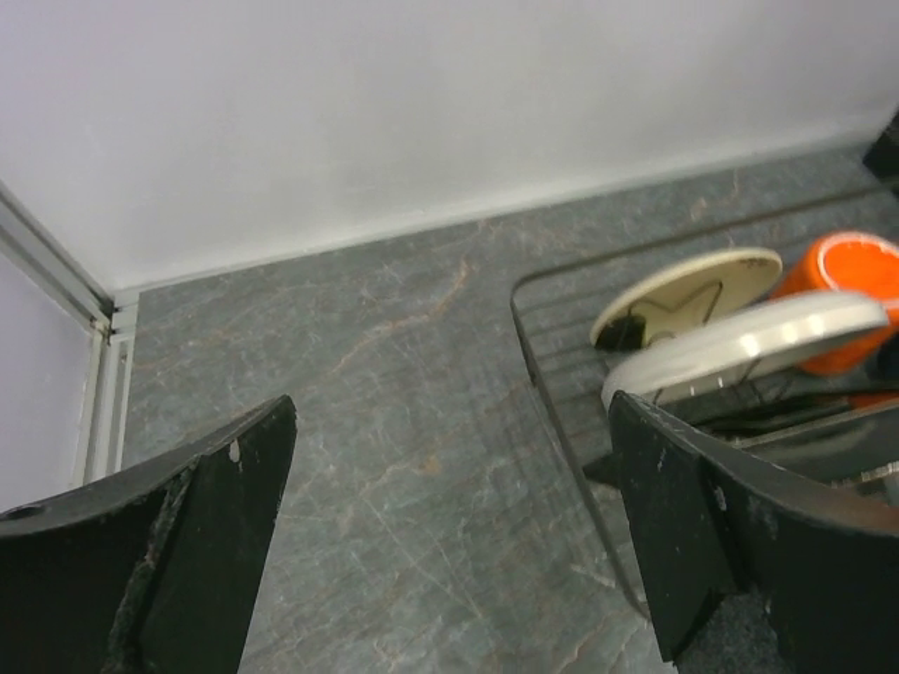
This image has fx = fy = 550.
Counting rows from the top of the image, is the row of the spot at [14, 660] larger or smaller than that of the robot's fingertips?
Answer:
Larger.
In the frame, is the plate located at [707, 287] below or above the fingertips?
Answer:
Above.
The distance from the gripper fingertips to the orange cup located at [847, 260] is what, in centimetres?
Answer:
41.0 centimetres.
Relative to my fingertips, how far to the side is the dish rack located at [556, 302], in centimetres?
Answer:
Right 10.0 centimetres.
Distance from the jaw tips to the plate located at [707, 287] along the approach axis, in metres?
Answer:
0.227 metres.
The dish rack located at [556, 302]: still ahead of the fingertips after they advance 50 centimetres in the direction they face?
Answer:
No.
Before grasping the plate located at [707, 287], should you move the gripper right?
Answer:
Yes.
